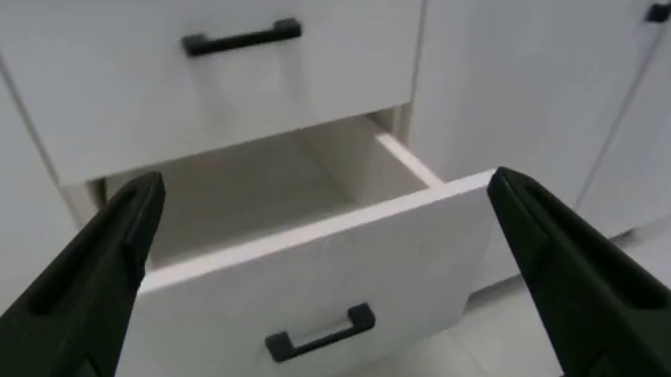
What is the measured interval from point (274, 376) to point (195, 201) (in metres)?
0.34

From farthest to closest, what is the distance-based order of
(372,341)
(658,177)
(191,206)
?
(658,177) > (191,206) > (372,341)

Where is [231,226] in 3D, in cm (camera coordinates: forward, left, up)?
(64.6, 15.9, -5.8)

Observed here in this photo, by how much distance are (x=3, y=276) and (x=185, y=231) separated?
11.28 inches

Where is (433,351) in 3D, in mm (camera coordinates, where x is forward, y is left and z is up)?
(861, -195, -326)

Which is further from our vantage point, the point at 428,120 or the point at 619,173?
the point at 619,173

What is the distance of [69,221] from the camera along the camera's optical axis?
369 mm

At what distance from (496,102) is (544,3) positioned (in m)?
0.12

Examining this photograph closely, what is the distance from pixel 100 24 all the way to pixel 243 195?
0.41 m

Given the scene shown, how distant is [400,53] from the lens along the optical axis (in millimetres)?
466

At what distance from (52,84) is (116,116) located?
0.170 ft

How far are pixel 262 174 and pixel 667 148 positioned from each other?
0.78m

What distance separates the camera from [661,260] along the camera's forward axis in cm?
104.8

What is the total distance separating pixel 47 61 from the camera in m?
0.31

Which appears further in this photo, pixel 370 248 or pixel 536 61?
pixel 536 61

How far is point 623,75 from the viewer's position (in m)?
0.69

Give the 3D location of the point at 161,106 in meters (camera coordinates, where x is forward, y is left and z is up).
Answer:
(0.367, 0.152, 0.071)

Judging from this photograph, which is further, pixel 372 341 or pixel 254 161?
pixel 254 161

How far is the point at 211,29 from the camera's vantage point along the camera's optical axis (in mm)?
359

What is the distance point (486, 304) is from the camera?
958 mm

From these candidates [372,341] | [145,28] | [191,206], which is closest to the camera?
[145,28]

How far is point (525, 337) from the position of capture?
2.908 feet

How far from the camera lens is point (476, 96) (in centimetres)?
55.0
